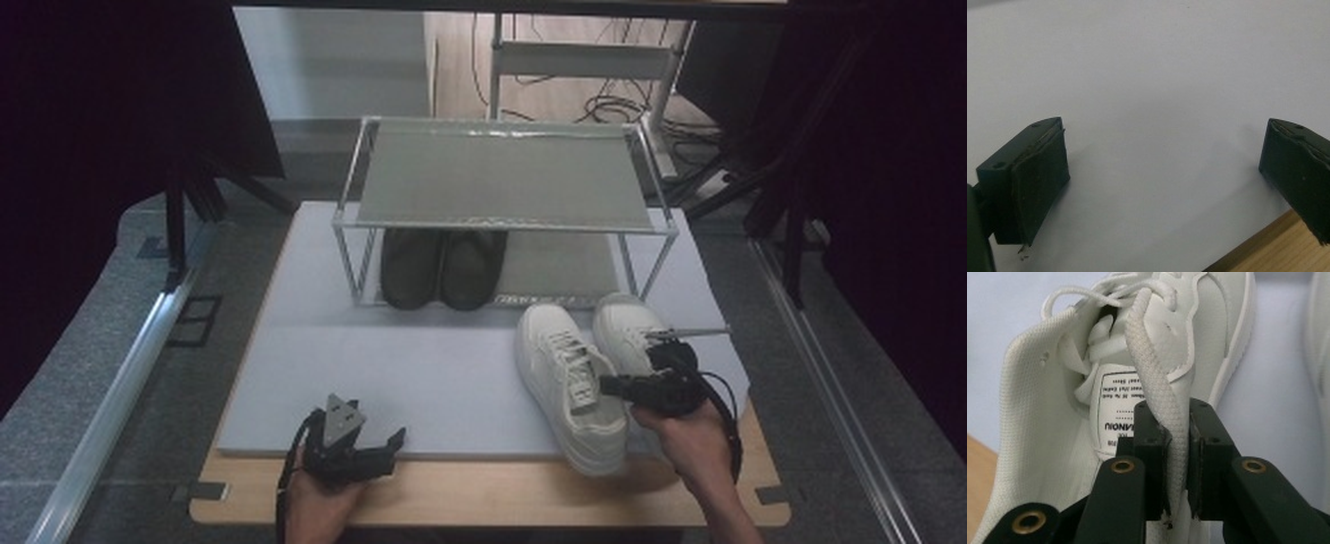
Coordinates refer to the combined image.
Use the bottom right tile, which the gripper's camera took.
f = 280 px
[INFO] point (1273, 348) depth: 18.8 centimeters
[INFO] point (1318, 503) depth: 15.1 centimeters
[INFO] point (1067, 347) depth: 12.0 centimeters
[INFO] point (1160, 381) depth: 8.9 centimeters
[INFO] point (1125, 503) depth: 5.8 centimeters
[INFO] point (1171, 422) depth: 8.8 centimeters
